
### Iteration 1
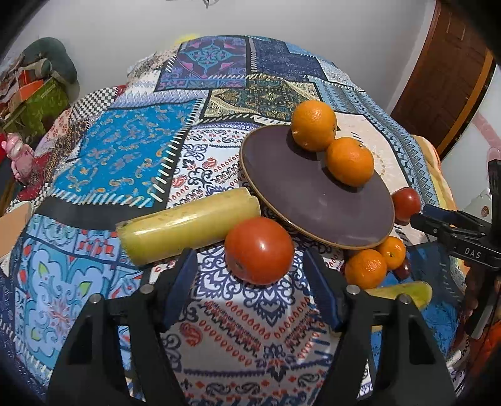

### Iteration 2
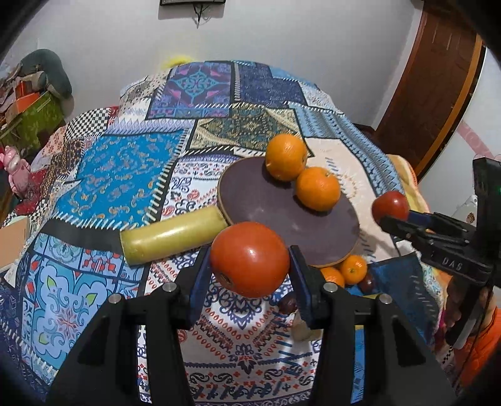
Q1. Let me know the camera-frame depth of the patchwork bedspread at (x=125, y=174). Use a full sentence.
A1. The patchwork bedspread at (x=125, y=174) appears at a camera distance of 0.242 m.

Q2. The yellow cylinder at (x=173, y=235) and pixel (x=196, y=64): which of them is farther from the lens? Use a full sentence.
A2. Of the yellow cylinder at (x=173, y=235) and pixel (x=196, y=64), the camera is farther from pixel (x=196, y=64).

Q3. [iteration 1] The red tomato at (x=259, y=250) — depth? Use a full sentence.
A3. Along the camera's viewing axis, the red tomato at (x=259, y=250) is 0.110 m out.

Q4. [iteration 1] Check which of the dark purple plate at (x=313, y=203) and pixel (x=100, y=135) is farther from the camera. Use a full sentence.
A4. From the camera's viewpoint, the farther of the dark purple plate at (x=313, y=203) and pixel (x=100, y=135) is pixel (x=100, y=135).

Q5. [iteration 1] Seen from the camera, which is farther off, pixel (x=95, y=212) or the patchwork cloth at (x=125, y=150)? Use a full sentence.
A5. Given pixel (x=95, y=212) and the patchwork cloth at (x=125, y=150), the farther one from the lens is the patchwork cloth at (x=125, y=150).

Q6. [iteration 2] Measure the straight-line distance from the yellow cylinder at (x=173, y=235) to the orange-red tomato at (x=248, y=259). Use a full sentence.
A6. The straight-line distance between the yellow cylinder at (x=173, y=235) and the orange-red tomato at (x=248, y=259) is 0.106 m.

